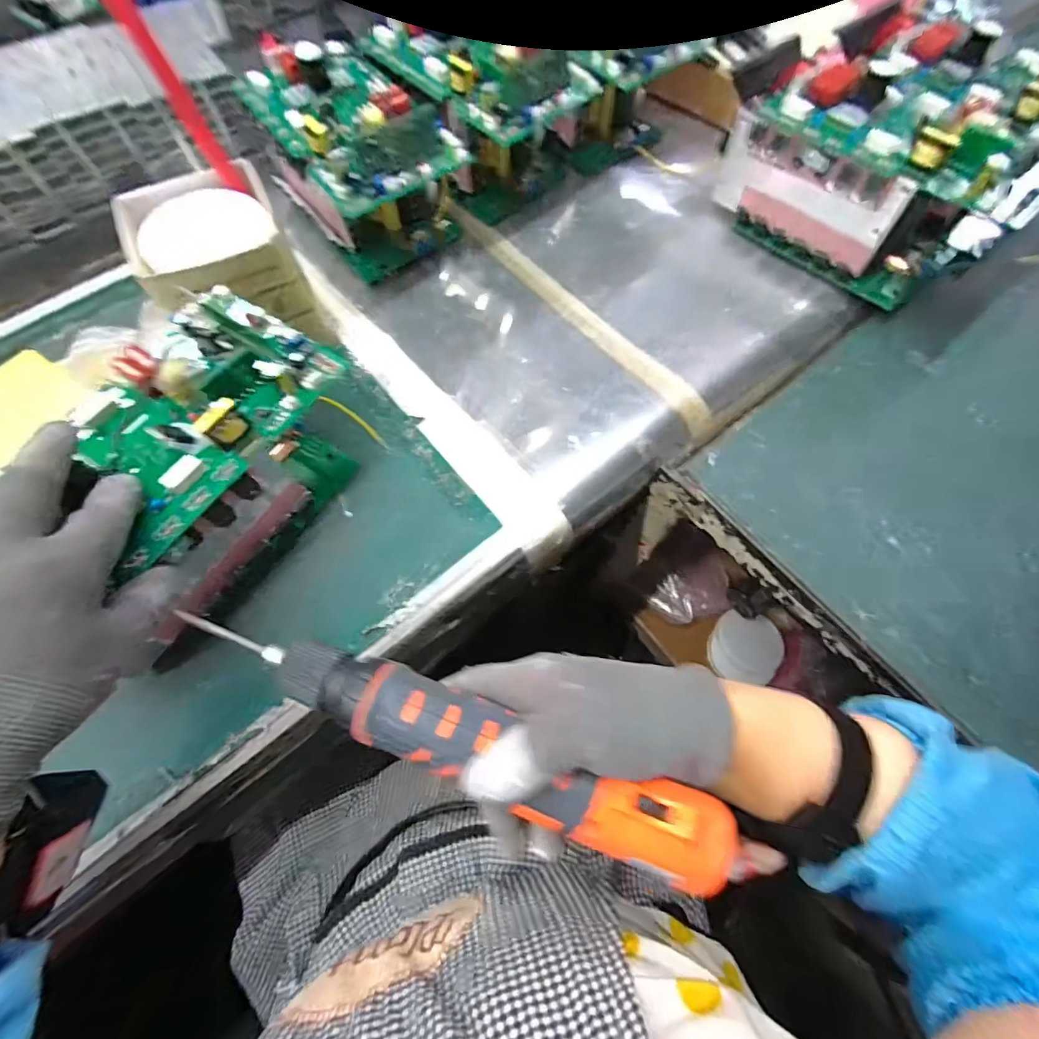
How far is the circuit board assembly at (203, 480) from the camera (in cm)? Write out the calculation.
Endpoints: (205, 292), (205, 616)
Physical size ≈ 23.1 cm
Size in the image = 616 - 292 = 324 px
Focal length ≈ 470 px
Depth = focal length · physical size / size in the image = 470 · 23.1 / 324 = 33.5 cm
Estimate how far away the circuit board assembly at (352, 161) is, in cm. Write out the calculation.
Endpoints: (267, 42), (445, 247)
Physical size ≈ 26.8 cm
Size in the image = √((445 - 267)² + (247 - 42)²) = 271 px
Depth = focal length · physical size / size in the image = 470 · 26.8 / 271 = 46.5 cm
